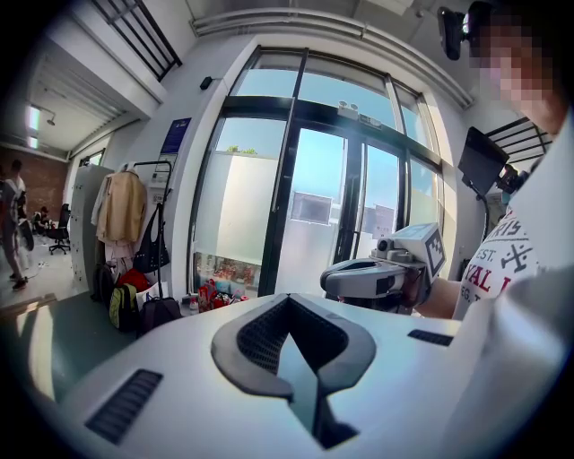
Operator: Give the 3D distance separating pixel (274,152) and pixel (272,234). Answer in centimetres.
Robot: ~100 centimetres.
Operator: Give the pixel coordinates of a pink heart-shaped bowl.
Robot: Not in this picture.
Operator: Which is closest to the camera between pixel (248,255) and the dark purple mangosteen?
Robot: Dark purple mangosteen not found.
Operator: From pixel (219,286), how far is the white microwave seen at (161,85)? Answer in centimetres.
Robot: Not in the image.
